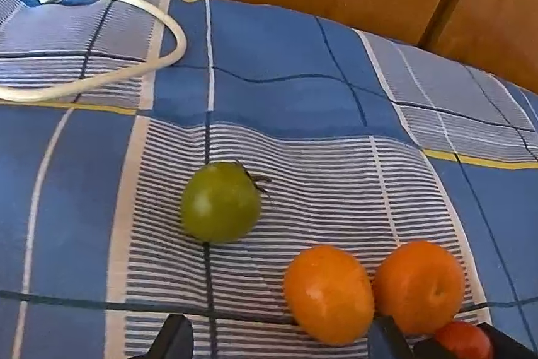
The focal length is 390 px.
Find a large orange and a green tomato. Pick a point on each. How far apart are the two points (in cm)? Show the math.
Large orange: pixel (327, 288), depth ≈ 13.7 cm
Green tomato: pixel (222, 205), depth ≈ 14.8 cm
Offset across the image ≈ 4.9 cm
Depth offset = 14.8 - 13.7 = 1.1 cm
Distance = √(offset across the image² + depth offset²) = √(4.9² + 1.1²) = 5.0 cm
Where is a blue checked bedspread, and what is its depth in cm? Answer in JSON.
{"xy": [16, 252], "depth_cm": 13.3}
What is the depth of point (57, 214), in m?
0.15
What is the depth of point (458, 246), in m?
0.20
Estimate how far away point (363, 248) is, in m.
0.18
